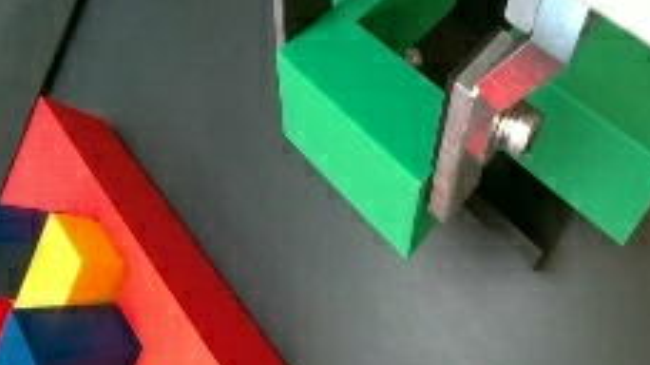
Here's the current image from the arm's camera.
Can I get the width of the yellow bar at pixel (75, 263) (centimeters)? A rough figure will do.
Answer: 5 cm
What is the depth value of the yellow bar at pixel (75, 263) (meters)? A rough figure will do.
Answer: 0.24 m
